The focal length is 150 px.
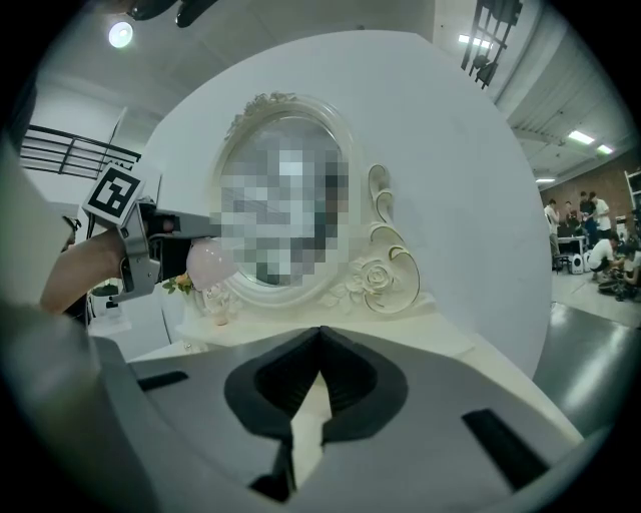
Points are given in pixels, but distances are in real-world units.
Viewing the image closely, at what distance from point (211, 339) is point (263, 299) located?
0.17m

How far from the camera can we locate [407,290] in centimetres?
26.5

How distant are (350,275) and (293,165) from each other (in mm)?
330

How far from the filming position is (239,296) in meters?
0.39

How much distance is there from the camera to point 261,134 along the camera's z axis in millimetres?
423

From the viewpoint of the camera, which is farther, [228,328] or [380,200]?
[228,328]

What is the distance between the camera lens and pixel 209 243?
190 millimetres

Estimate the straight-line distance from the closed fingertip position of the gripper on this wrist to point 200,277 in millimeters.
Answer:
185

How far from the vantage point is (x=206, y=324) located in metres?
0.40

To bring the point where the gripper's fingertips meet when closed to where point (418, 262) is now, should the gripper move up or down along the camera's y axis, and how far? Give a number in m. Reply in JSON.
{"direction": "up", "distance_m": 0.037}

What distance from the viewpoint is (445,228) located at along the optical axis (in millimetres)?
263

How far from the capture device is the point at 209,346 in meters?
0.30

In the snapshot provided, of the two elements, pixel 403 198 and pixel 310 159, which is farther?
pixel 310 159

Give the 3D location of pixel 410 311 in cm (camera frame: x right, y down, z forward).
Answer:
(18.0, 11.4, 26.5)

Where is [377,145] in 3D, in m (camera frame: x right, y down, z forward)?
(0.133, -0.252, 0.295)

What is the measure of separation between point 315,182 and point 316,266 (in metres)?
0.21

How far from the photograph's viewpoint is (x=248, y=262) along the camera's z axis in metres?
0.43

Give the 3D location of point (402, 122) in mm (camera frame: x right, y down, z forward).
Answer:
(207, -330, 280)

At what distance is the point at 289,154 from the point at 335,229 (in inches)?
10.72

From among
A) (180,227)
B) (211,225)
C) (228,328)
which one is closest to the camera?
(180,227)

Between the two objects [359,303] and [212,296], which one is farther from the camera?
[212,296]

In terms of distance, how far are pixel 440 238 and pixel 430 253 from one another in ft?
0.13

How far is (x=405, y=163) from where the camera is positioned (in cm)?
28.3

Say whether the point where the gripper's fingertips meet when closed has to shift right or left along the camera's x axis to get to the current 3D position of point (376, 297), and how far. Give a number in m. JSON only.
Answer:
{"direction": "right", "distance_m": 0.119}

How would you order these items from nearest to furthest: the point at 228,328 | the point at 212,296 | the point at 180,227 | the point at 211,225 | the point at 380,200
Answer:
the point at 180,227, the point at 211,225, the point at 380,200, the point at 228,328, the point at 212,296

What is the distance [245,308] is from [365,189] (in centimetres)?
43.1

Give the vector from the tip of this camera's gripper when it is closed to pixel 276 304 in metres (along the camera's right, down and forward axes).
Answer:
(-0.099, 0.071, 0.250)
